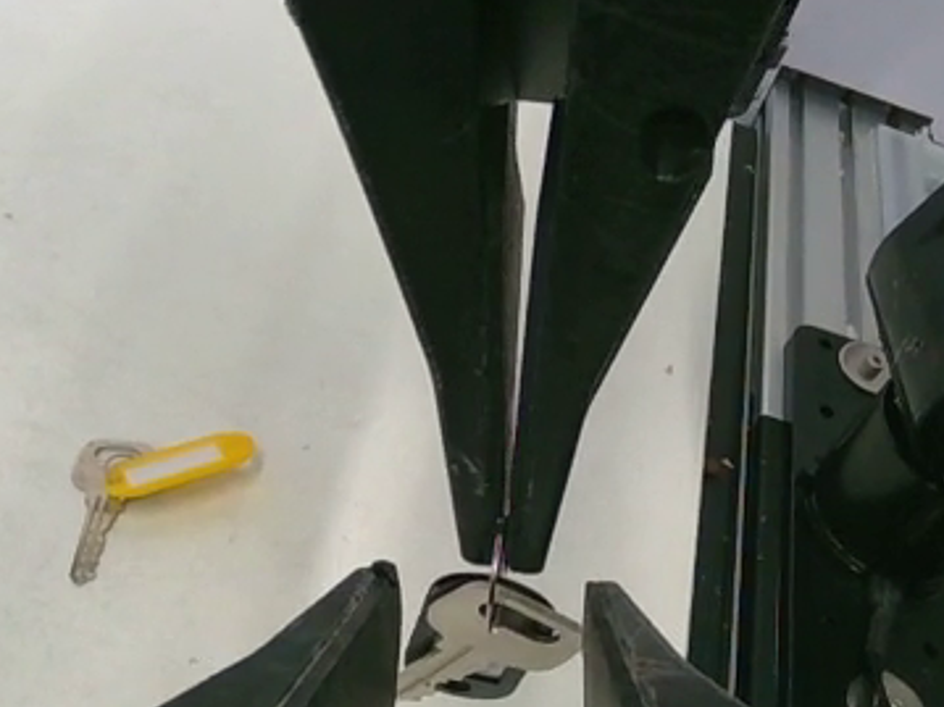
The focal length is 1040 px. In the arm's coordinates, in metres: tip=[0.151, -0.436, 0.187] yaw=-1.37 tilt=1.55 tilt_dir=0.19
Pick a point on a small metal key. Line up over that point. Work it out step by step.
Small metal key: pixel (529, 637)
Going straight down, the gripper lands at: (446, 690)
Offset right in the image ≈ 0.012 m
Offset up in the image ≈ 0.007 m
Image right, in the arm's axes = (cos(yaw), sin(yaw)) = (cos(-1.37), sin(-1.37)) = (0.199, -0.980)
Image up, in the arm's axes = (-sin(yaw), cos(yaw)) = (0.980, 0.199)
Move = offset right · image right + offset up · image up = 0.012 · (0.199, -0.980) + 0.007 · (0.980, 0.199) = (0.009, -0.010) m
New position = tip + move = (0.151, -0.436) + (0.009, -0.010) = (0.160, -0.446) m
Length of the move = √(0.009² + (-0.010)²) = 0.013 m
Lined up already (within 0.02 m)? 0.013 < 0.02, so yes
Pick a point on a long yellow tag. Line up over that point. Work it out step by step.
Long yellow tag: pixel (206, 456)
Going straight down, the gripper lands at: (446, 690)
Offset right in the image ≈ -0.063 m
Offset up in the image ≈ 0.132 m
Image right, in the arm's axes = (cos(yaw), sin(yaw)) = (cos(-1.37), sin(-1.37)) = (0.199, -0.980)
Image up, in the arm's axes = (-sin(yaw), cos(yaw)) = (0.980, 0.199)
Move = offset right · image right + offset up · image up = -0.063 · (0.199, -0.980) + 0.132 · (0.980, 0.199) = (0.117, 0.088) m
New position = tip + move = (0.151, -0.436) + (0.117, 0.088) = (0.268, -0.348) m
Length of the move = √(0.117² + 0.088²) = 0.146 m
Lined up already (within 0.02 m)? 0.146 ≥ 0.02, so no
